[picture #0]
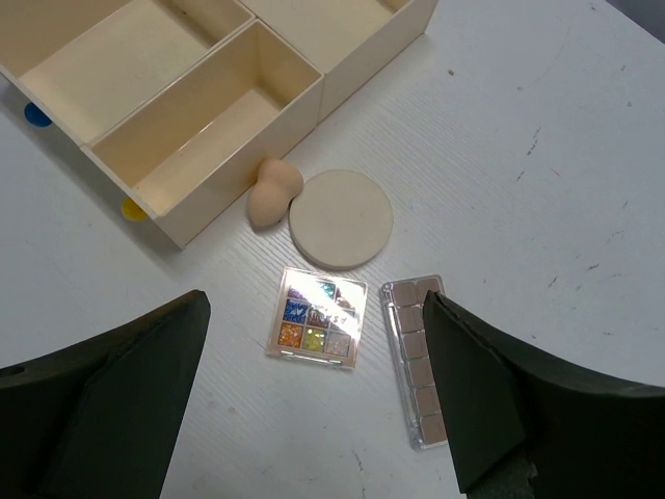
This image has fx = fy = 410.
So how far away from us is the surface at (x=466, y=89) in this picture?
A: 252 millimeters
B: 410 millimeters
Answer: B: 410 millimeters
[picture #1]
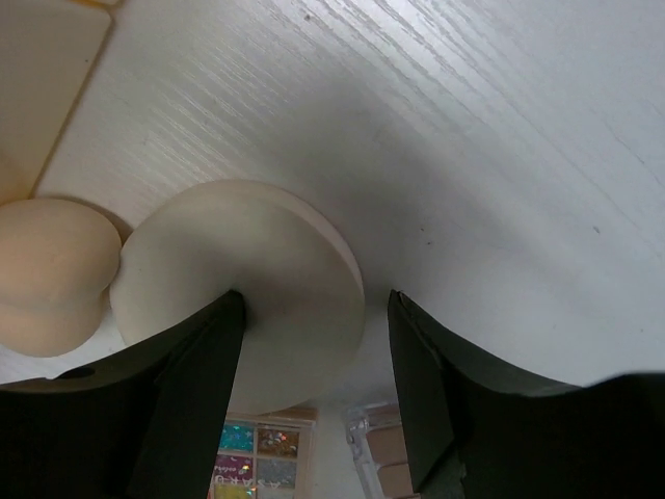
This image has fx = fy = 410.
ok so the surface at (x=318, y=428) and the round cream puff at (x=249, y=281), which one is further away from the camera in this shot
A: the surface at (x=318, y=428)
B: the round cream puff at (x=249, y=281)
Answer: A: the surface at (x=318, y=428)
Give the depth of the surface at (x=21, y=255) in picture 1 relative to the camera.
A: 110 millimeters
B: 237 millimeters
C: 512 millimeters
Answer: A: 110 millimeters
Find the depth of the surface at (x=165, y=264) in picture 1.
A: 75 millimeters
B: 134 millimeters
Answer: B: 134 millimeters
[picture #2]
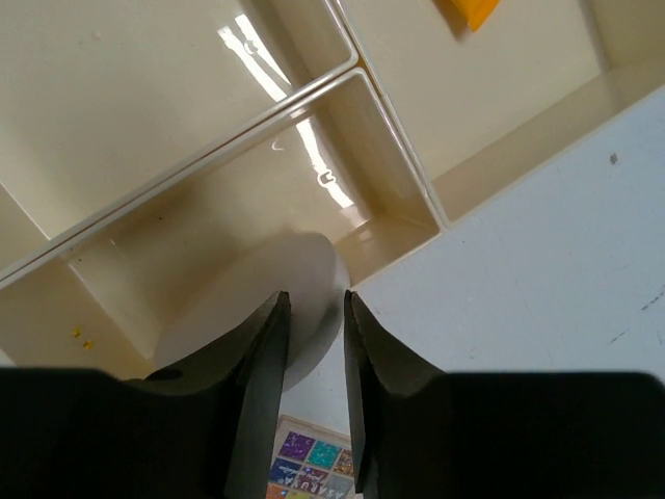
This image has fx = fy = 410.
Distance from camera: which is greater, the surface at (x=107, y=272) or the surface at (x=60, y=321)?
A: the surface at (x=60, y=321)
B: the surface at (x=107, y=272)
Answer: B: the surface at (x=107, y=272)
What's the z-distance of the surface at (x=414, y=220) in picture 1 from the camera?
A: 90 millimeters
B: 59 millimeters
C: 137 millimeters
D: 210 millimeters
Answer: C: 137 millimeters
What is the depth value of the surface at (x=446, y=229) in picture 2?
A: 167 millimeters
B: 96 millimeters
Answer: A: 167 millimeters
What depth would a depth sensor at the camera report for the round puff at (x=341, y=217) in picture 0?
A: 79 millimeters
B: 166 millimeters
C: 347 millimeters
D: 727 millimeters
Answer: C: 347 millimeters
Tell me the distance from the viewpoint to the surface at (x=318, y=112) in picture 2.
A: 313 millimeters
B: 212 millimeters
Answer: B: 212 millimeters
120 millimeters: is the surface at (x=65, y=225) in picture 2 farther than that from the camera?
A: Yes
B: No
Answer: A: Yes
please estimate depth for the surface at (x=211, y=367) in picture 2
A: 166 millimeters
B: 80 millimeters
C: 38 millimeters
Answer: B: 80 millimeters
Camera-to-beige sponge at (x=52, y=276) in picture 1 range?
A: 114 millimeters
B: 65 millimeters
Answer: A: 114 millimeters
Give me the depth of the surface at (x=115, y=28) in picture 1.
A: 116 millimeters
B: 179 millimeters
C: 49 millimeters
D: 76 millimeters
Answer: A: 116 millimeters
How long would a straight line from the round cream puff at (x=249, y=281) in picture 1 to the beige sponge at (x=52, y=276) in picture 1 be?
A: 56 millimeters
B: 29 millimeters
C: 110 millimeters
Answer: A: 56 millimeters
